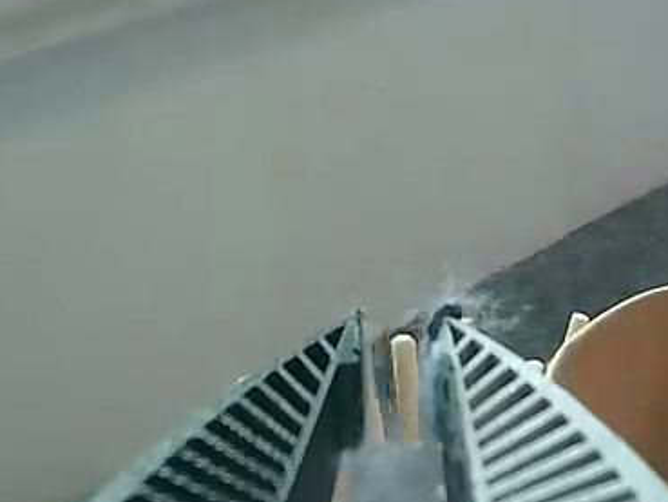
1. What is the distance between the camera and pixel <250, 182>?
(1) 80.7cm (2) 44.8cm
(2)
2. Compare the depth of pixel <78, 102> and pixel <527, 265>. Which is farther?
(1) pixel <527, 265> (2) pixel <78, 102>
(1)
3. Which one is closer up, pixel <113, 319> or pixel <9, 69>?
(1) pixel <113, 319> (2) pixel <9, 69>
(2)
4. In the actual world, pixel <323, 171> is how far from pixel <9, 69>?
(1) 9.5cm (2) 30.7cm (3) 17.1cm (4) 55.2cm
(3)
